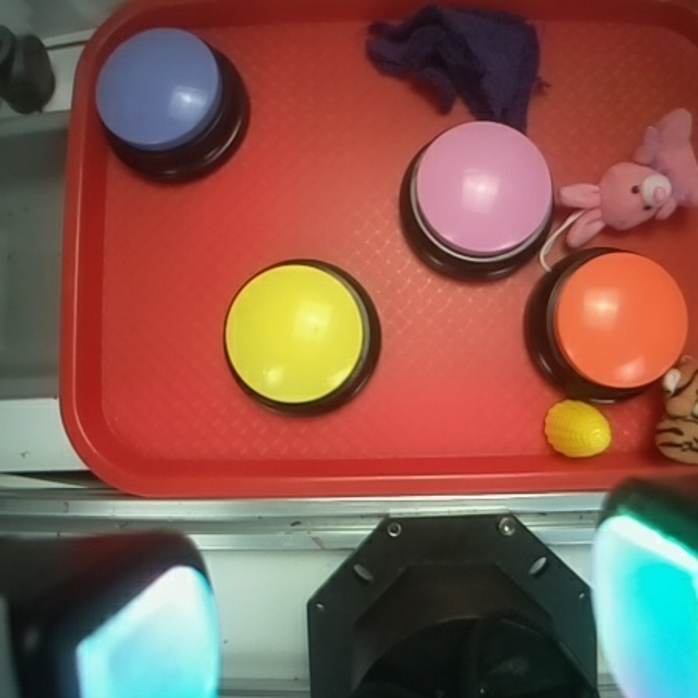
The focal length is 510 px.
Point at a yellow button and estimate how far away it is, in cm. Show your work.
Pixel: (295, 331)
Endpoints: (226, 334), (365, 334)
Apparent size = 365 - 226 = 139 px
Physical size ~ 7.1 cm
Depth = focal length * physical size / apparent size = 510 * 7.1 / 139 = 26.1 cm
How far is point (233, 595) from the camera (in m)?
0.275
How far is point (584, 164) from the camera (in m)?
0.293
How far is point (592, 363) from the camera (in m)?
0.256
